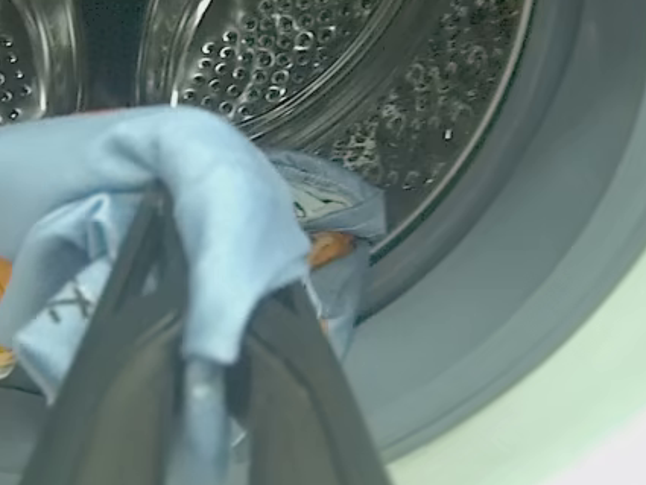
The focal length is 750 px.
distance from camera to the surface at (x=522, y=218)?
272 millimeters

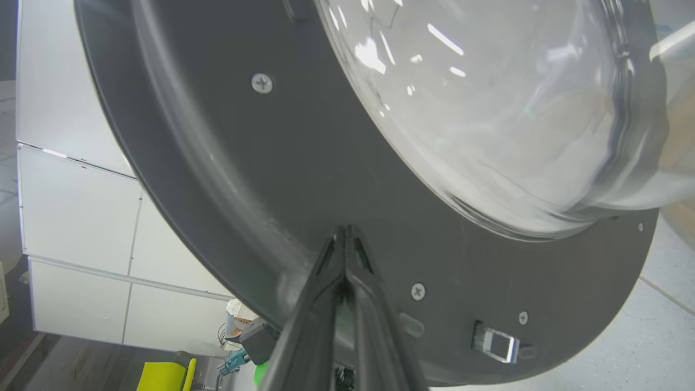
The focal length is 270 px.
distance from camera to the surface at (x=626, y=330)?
402 millimeters

